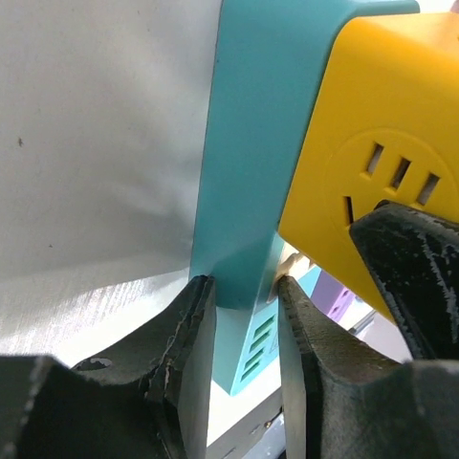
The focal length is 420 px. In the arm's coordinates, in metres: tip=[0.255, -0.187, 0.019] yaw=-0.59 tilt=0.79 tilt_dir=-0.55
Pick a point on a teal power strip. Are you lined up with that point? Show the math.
Teal power strip: at (260, 143)
Going straight down, the gripper lands at: (245, 285)
Error right in the image ≈ 0.012 m
Error up in the image ≈ 0.052 m
Image right, in the arm's axes = (cos(yaw), sin(yaw)) = (cos(-0.59), sin(-0.59)) = (0.831, -0.556)
Image up, in the arm's axes = (-sin(yaw), cos(yaw)) = (0.556, 0.831)
Move = error right × image right + error up × image up = 0.012 × (0.831, -0.556) + 0.052 × (0.556, 0.831) = (0.039, 0.037) m
New position = tip + move = (0.255, -0.187) + (0.039, 0.037) = (0.294, -0.150) m
Length of the move = √(0.039² + 0.037²) = 0.054 m
Lined up (within 0.02 m)? 0.054 ≥ 0.02, so no
